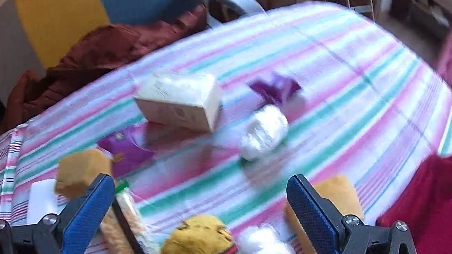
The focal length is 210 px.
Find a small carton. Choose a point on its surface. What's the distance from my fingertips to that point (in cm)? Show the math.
Where the fingertips would meet: pixel (202, 171), depth ~ 12.9 cm
Small carton: pixel (181, 99), depth ~ 23.0 cm
Ahead = object depth - fingertip depth = 23.0 - 12.9 = 10.1 cm
Right of the fingertips ~ -2.2 cm
Down from the fingertips ~ -5.3 cm
Total distance = sqrt(ahead**2 + right**2 + down**2) = sqrt(10.1**2 + (-2.2)**2 + (-5.3)**2) = 11.6 cm
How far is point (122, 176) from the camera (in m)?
0.238
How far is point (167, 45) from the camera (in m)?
0.468
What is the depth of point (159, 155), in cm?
24.8
